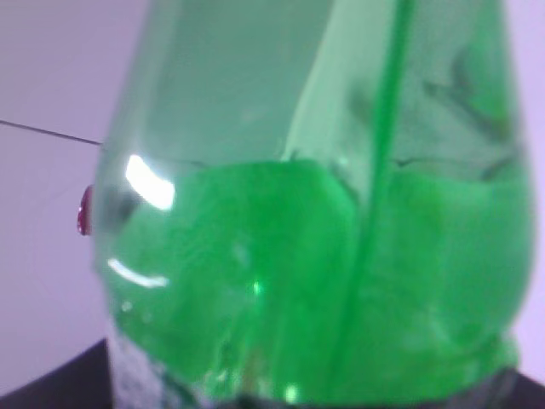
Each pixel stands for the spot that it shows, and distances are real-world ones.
[request] How much is the distance from point 129,389 to point 100,371?
[reply] 0.008 m
[request] If I'm looking through this camera, how far away is point 72,388?
[reply] 0.065 m
[request] What's the distance to point 514,382 from the camera position?
[reply] 0.069 m
[request] i need the depth for point 129,389
[reply] 0.066 m
[request] What distance separates point 112,371 from the camera?
[reply] 0.071 m
[request] Roughly how far is point 514,382 from point 72,388 in the actual scene?
[reply] 0.071 m
[request] Tell me if point 100,371 is nearer to the camera than 0.039 m. Write 1 for yes and 0 for no.
[reply] 0
